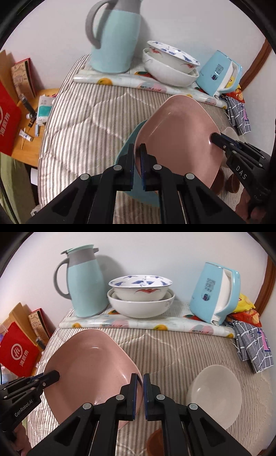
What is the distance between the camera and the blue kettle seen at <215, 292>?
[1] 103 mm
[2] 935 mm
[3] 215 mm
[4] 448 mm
[3] 215 mm
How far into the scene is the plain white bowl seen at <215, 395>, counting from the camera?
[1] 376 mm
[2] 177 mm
[2] 177 mm
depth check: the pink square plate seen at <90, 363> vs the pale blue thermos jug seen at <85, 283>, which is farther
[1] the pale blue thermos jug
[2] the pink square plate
[1] the pale blue thermos jug
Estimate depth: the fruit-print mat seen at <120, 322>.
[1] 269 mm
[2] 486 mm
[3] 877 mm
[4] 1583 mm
[1] 269 mm
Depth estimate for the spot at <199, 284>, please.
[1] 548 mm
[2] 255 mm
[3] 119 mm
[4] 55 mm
[2] 255 mm
